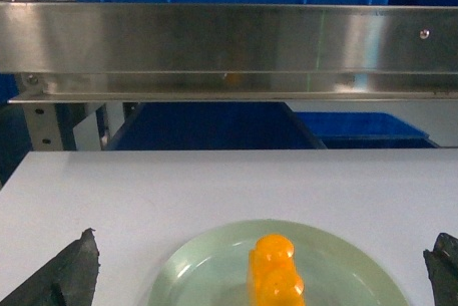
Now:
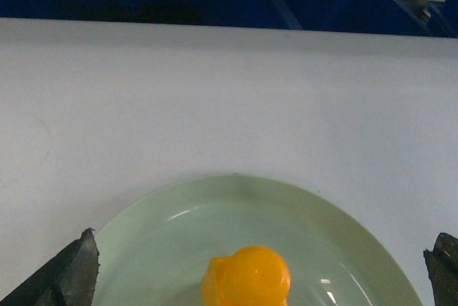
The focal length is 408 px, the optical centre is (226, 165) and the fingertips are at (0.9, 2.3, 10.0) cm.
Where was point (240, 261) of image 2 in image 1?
[263, 240]
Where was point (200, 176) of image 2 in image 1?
[246, 219]
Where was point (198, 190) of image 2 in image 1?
[245, 229]
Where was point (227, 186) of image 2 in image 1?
[264, 227]
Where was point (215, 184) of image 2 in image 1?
[256, 226]
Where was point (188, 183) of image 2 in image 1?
[237, 224]
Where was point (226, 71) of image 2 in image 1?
[269, 173]
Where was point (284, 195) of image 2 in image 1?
[303, 233]
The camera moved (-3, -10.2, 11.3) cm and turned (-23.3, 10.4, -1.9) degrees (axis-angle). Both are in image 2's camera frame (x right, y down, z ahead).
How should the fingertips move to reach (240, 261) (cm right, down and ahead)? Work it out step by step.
In image 1: (263, 240)
Lens distortion: small
With the camera's turn undone = (263, 240) rotated by (23.3, -10.4, 1.9) degrees = (188, 71)
Shift in y = 71 − 261 = -190 px
Pixels from centre = 71 − 165 = -94 px
Depth = (focal length × move down − pixels from centre × move ahead) / shift = (408 × (-10.2) − (-94) × 11.3) / (-190) = (-4161.6 − (-1062.2)) / (-190) = -3099.4 / (-190) = 16.3 cm
Right of the camera = (x − centre x) × depth / focal length = (240 − 226) × 16.3 / 408 = 0.6 cm
Down from the camera = (y − centre y) × depth / focal length = (261 − 165) × 16.3 / 408 = 3.8 cm
Offset = (right, down, depth) − fingertips = (0.6, 3.8, 16.3) − (0.9, 2.3, 10.0) = (-0.3, 1.5, 6.3) cm
Is that point where the fingertips would close? no
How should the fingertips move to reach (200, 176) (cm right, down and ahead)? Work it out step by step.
In image 1: (246, 219)
Lens distortion: small
With the camera's turn undone = (246, 219) rotated by (23.3, -10.4, 1.9) degrees = (171, 49)
Shift in y = 49 − 176 = -127 px
Pixels from centre = 49 − 165 = -116 px
Depth = (focal length × move down − pixels from centre × move ahead) / shift = (408 × (-10.2) − (-116) × 11.3) / (-127) = (-4161.6 − (-1310.8)) / (-127) = -2850.8 / (-127) = 22.4 cm
Right of the camera = (x − centre x) × depth / focal length = (200 − 226) × 22.4 / 408 = -1.4 cm
Down from the camera = (y − centre y) × depth / focal length = (176 − 165) × 22.4 / 408 = 0.6 cm
Offset = (right, down, depth) − fingertips = (-1.4, 0.6, 22.4) − (0.9, 2.3, 10.0) = (-2.3, -1.7, 12.4) cm
Is that point where the fingertips would close? no
